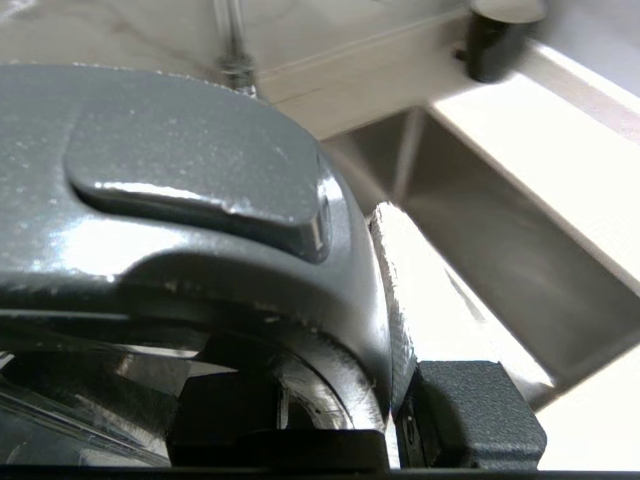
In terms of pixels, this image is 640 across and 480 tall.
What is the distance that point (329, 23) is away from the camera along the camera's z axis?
1.773 feet

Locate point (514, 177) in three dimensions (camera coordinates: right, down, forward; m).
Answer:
(0.238, -0.077, 0.549)

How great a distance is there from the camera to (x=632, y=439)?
0.374 metres

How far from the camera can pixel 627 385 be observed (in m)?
0.402

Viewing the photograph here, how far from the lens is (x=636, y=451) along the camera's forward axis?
368 millimetres

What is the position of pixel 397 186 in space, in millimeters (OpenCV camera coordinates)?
(111, -78, 641)

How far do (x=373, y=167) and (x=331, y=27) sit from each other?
193 mm

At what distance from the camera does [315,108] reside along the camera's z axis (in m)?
0.609

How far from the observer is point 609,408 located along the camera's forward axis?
39.0cm

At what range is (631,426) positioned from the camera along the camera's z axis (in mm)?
380

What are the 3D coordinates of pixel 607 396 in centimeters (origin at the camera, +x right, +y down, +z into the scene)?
(25.3, 13.9, 39.7)

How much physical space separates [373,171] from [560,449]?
40.0 cm

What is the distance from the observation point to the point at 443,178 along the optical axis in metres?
0.598

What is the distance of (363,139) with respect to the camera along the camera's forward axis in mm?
622
